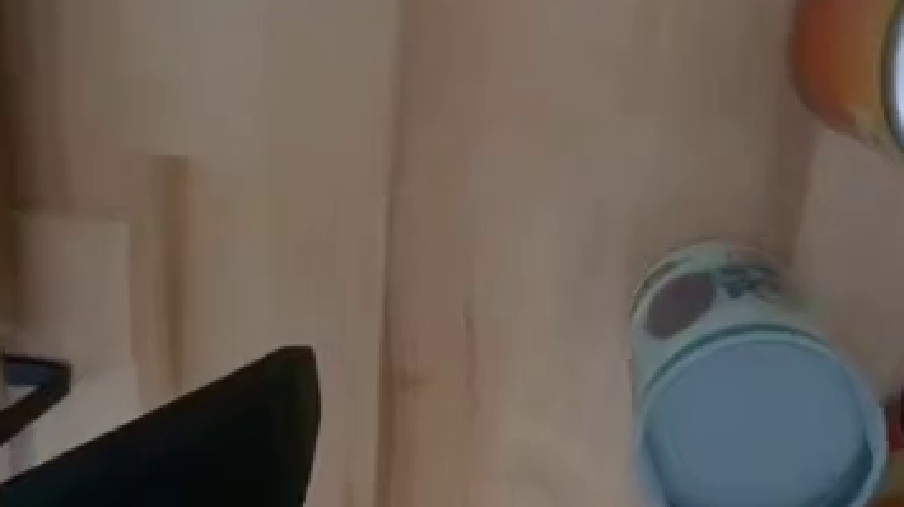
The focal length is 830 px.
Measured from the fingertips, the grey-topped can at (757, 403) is 11 cm away.
